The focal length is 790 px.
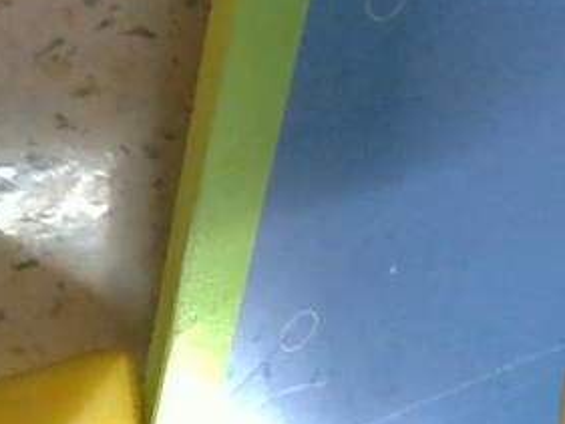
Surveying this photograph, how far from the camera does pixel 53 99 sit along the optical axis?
0.259ft

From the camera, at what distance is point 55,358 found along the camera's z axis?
97 millimetres

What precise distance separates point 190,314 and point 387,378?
0.149 feet

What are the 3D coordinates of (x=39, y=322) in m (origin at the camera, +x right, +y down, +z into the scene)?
(-0.027, 0.012, 0.093)

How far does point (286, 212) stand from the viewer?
0.324 feet

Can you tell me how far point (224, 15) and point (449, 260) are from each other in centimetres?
6.1

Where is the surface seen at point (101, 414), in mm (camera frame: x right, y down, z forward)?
(-18, 20, 84)

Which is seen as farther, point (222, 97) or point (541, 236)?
point (541, 236)

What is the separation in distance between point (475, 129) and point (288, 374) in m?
0.044

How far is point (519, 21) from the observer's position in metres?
0.104

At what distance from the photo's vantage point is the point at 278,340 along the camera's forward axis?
0.362 feet

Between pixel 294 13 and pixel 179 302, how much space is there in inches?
1.46

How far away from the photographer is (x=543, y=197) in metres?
0.130

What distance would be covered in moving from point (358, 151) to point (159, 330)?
0.033 m

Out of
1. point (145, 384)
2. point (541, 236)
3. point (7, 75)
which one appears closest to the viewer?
point (7, 75)

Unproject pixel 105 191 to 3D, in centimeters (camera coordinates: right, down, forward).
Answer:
(-1.9, -0.2, 8.8)

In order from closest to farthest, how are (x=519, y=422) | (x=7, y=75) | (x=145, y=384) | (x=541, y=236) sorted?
(x=7, y=75) → (x=145, y=384) → (x=541, y=236) → (x=519, y=422)

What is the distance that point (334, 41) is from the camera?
0.291 ft

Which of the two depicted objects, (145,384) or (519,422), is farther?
(519,422)

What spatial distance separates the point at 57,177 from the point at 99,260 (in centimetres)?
1.3

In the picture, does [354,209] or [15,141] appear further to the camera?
[354,209]

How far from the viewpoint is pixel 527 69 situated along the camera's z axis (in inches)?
4.35

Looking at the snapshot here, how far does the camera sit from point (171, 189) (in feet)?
0.304
